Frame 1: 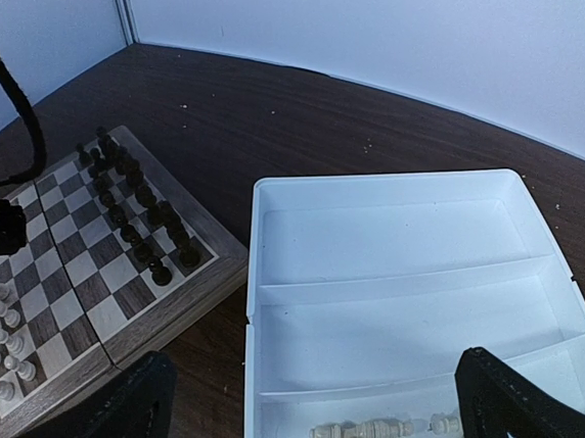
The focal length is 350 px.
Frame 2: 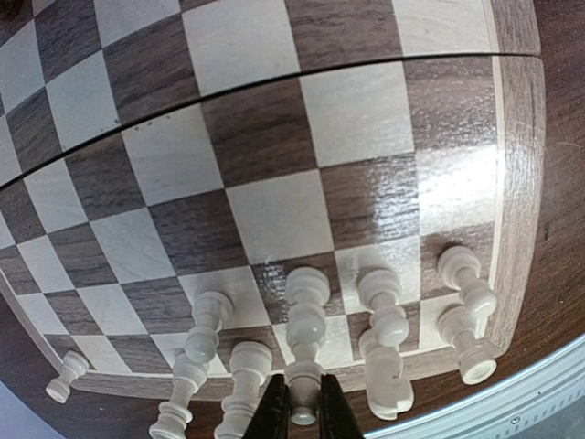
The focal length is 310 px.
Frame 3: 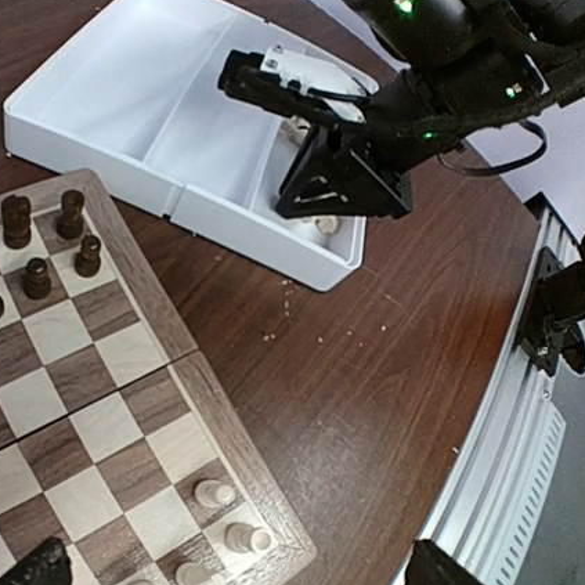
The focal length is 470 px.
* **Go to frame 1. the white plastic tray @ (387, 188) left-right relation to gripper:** right
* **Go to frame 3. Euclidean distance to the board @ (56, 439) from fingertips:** 15.8 cm
